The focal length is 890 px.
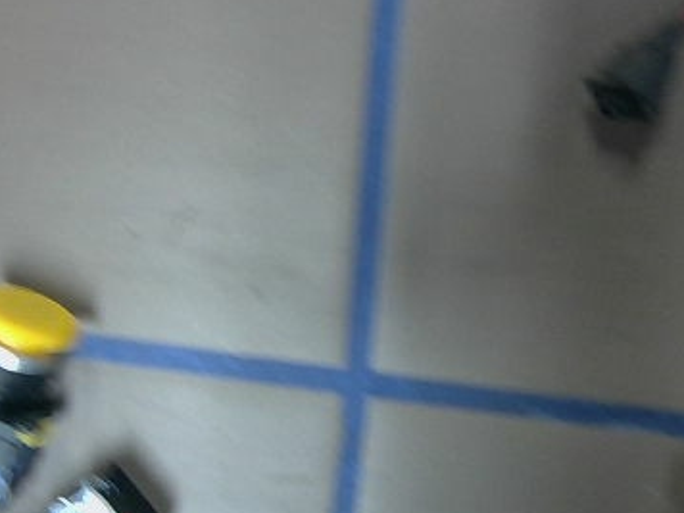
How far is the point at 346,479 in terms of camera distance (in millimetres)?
341

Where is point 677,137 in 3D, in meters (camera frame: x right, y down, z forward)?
(0.122, -0.043, 0.320)

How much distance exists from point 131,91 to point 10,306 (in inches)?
3.45

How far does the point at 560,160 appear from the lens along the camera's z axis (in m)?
0.324

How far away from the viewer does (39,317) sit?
318mm

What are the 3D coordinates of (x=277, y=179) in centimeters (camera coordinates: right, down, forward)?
(-2.3, -2.8, 33.0)

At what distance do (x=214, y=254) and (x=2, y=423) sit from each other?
0.095 metres

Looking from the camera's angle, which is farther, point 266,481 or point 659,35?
point 266,481

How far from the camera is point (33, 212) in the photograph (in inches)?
13.27

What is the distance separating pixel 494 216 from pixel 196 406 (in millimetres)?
134

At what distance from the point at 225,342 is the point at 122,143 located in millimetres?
83

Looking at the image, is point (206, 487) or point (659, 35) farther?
point (206, 487)

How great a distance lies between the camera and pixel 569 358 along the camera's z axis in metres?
0.331

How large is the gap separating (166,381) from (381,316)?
0.086m

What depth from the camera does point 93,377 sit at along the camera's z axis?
1.125 feet

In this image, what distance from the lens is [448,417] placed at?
336 millimetres

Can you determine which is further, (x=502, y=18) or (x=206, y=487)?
(x=206, y=487)

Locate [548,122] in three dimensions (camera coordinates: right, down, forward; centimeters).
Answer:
(7.5, -4.9, 32.2)

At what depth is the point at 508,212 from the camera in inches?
12.86

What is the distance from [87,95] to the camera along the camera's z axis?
33.1cm

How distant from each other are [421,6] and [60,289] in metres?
0.169
